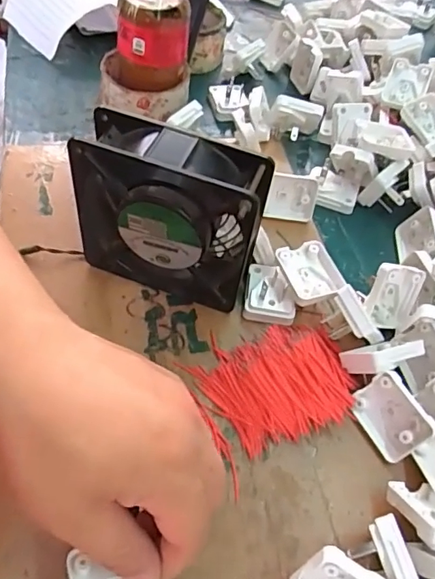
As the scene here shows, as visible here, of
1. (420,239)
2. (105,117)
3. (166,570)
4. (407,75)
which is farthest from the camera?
(407,75)

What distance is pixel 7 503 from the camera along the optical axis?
11.16 inches

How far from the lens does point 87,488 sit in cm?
20.2

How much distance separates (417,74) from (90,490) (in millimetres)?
472

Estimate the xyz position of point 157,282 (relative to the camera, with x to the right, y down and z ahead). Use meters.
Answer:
(-0.046, -0.006, 0.381)

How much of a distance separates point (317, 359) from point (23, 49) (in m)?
0.463

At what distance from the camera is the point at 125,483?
0.662 feet

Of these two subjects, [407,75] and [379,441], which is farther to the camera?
[407,75]

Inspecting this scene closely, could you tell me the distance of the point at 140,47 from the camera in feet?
1.386

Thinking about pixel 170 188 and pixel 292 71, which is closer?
pixel 170 188

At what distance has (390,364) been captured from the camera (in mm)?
332

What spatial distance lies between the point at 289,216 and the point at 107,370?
0.263 m

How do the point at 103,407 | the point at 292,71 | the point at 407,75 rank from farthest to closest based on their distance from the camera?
the point at 292,71, the point at 407,75, the point at 103,407

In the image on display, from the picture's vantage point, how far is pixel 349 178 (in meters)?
0.480

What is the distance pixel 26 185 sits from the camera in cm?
43.6

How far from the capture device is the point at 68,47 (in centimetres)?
56.0

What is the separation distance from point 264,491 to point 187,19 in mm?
375

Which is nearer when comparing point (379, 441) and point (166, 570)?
point (166, 570)

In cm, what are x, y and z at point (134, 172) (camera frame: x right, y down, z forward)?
(-5.2, -7.4, 31.7)

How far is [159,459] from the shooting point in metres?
0.203

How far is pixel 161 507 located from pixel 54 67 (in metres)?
0.487

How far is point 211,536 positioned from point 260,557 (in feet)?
0.095

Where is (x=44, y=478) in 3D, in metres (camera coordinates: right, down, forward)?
(-0.069, 0.075, 0.200)
